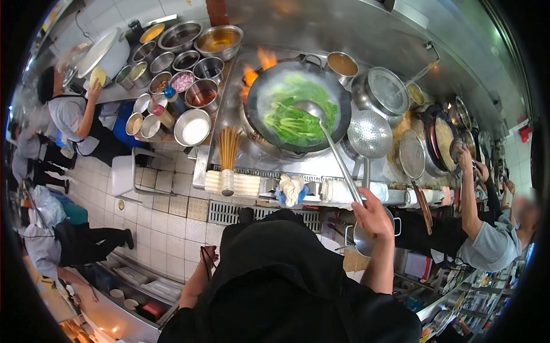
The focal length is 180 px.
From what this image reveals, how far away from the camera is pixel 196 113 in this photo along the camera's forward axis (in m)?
0.700

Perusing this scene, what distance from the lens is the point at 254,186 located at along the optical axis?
0.705m

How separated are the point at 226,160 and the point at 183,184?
1.022 metres

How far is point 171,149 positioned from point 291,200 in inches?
53.42

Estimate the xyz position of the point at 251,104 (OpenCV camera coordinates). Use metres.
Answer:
(-0.099, -0.234, 0.687)

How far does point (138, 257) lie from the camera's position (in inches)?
48.20

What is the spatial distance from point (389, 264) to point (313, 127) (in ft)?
1.903

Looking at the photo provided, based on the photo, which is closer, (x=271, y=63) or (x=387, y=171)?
(x=271, y=63)

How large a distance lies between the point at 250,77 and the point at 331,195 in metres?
0.588

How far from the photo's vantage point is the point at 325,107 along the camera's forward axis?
2.433 feet

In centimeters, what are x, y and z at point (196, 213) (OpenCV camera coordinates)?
(-70.3, 45.5, 141.1)

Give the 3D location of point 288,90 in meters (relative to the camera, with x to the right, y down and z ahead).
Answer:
(0.057, -0.317, 0.738)

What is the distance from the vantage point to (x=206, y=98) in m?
0.771

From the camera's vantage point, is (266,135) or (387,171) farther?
(387,171)

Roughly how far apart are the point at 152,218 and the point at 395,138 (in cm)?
208.5

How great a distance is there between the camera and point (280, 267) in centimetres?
23.7

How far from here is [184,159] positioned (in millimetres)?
1474

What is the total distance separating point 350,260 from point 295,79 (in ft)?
5.097

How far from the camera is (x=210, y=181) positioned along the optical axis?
0.701m

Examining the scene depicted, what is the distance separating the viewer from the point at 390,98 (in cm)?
77.6
